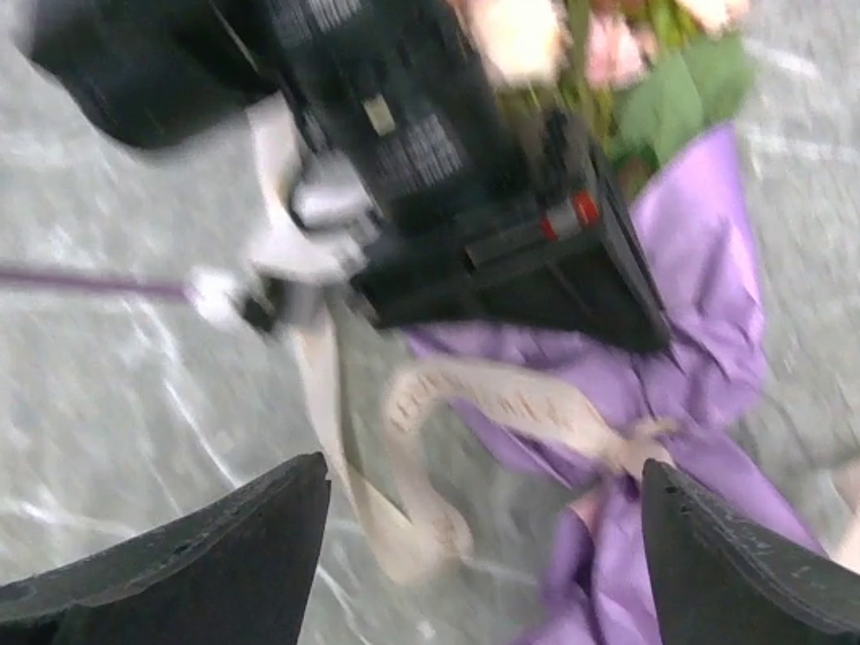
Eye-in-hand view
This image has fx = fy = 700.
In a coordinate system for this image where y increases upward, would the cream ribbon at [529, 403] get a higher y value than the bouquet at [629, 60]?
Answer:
no
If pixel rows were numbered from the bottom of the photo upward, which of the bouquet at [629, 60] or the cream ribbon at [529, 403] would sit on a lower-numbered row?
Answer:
the cream ribbon
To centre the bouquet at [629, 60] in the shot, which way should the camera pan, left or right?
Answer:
right
